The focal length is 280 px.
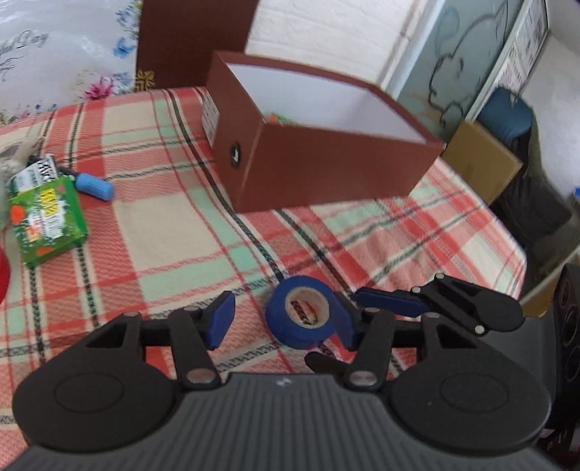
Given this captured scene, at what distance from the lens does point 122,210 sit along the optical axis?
0.211 m

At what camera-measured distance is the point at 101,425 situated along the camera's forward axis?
0.037 meters

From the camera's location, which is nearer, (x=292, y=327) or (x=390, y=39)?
(x=292, y=327)

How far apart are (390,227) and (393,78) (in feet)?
2.083

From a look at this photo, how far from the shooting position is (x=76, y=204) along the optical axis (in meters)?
0.168

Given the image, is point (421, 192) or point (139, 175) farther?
point (421, 192)

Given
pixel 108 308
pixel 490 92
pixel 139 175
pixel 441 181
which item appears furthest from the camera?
pixel 490 92

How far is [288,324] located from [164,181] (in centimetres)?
18.5

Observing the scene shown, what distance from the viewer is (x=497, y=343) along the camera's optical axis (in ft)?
0.404

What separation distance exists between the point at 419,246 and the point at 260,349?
228mm

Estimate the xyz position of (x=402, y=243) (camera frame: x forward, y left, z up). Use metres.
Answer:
(0.301, -0.130, -0.010)

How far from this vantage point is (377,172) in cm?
29.8

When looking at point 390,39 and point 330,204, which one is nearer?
point 330,204

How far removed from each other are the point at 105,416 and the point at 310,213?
268 mm

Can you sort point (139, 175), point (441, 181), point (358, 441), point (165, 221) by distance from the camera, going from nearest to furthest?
point (358, 441) < point (165, 221) < point (139, 175) < point (441, 181)

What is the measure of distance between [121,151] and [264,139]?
0.185 m

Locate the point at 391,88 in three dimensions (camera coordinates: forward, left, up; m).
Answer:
(0.722, -0.318, 0.452)

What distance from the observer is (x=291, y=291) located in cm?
19.9

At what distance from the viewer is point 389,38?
589 millimetres

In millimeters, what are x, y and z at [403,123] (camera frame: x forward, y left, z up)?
(369, -174, 170)

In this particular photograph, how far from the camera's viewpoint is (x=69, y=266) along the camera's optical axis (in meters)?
0.160

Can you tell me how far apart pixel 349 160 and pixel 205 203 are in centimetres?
14.4

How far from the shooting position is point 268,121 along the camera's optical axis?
0.183 meters
